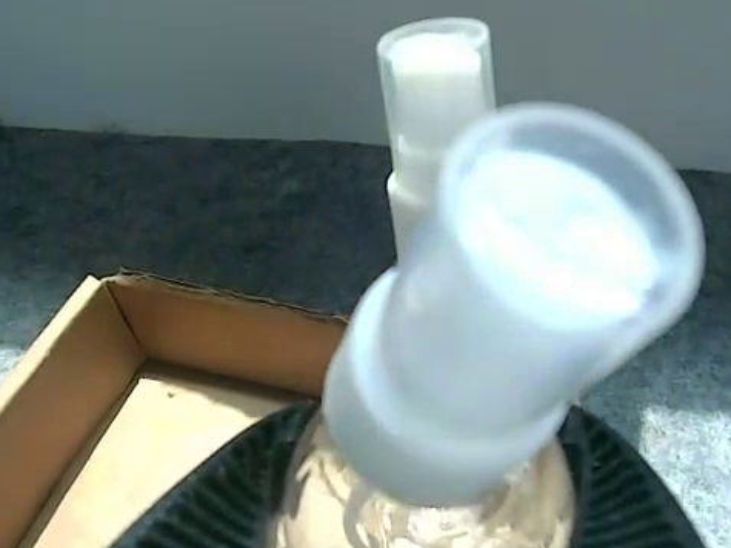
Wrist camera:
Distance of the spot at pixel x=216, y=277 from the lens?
0.276 m
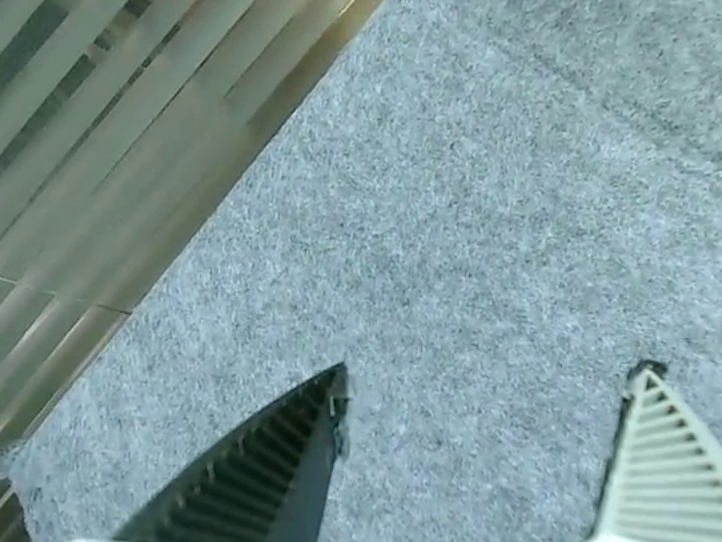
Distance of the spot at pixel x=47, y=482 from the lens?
0.286 m
